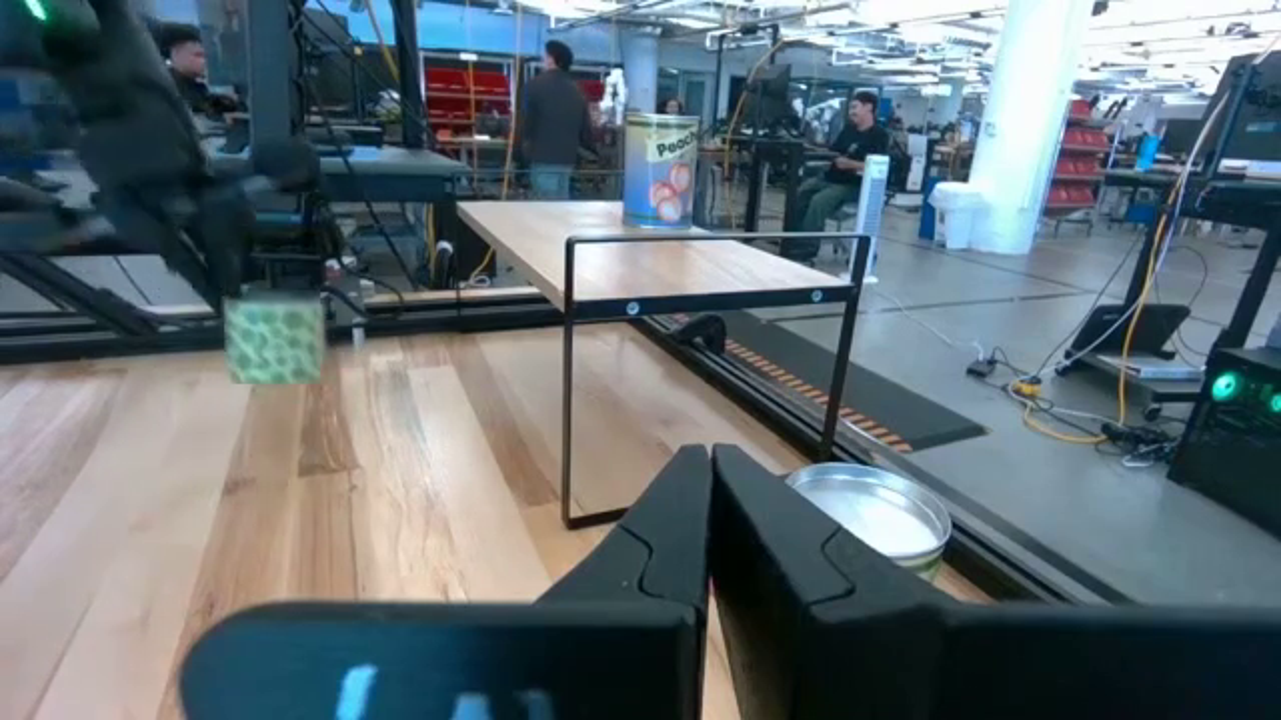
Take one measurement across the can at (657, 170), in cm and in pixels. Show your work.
Actual span ≈ 6.2 cm
Opposite edges: (626, 169), (696, 173)
Span in pixels = √((696 - 626)² + (173 - 169)²) = 70 px
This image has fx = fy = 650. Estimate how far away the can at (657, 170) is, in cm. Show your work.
Depth = focal length × actual span / span in pixels = 650 × 6.2 / 70 = 57.6 cm
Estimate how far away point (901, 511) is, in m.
0.27
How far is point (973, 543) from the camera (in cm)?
38.4
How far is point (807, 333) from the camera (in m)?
3.51
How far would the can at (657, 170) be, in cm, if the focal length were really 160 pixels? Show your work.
Depth = focal length × actual span / span in pixels = 160 × 6.2 / 70 = 14.2 cm
